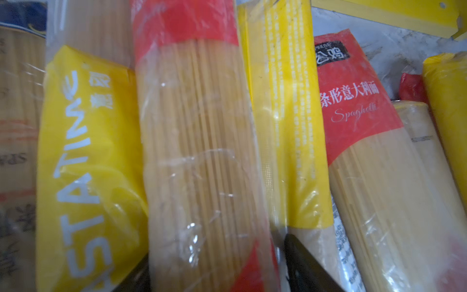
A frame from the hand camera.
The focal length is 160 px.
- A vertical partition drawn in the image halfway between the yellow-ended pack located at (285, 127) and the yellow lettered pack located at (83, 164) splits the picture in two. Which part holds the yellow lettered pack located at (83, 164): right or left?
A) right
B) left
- B
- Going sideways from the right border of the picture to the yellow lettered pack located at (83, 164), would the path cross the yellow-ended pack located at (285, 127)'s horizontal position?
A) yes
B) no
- A
